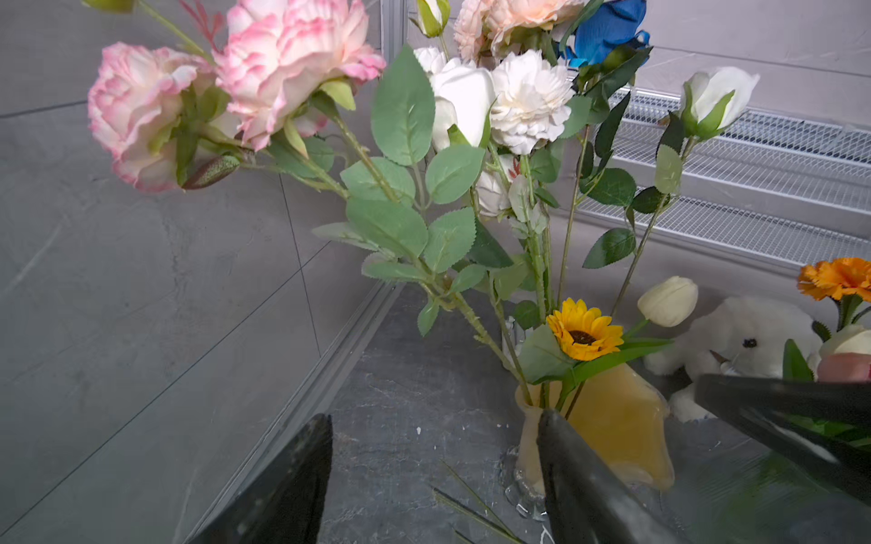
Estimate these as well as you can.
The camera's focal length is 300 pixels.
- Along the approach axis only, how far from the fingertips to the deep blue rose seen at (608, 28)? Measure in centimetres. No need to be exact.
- Ignoring sideways offset, the deep blue rose seen at (608, 28) is ahead of the fingertips along the approach axis by 24 cm.
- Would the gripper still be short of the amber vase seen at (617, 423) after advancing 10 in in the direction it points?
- no
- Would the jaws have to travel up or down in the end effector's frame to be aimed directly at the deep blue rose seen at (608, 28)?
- For pointing at the deep blue rose seen at (608, 28), the required vertical shift in the gripper's own frame is up.
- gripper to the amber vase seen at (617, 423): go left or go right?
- To bring the tool in line with the amber vase seen at (617, 423), nudge it right.
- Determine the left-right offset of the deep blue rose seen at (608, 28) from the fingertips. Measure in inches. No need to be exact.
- The left/right displacement of the deep blue rose seen at (608, 28) relative to the tool tip is 6 in right.
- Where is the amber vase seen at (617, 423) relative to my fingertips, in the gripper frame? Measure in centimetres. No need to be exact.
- In gripper coordinates, the offset from the fingertips to the amber vase seen at (617, 423) is 19 cm right, 20 cm down and 15 cm forward.
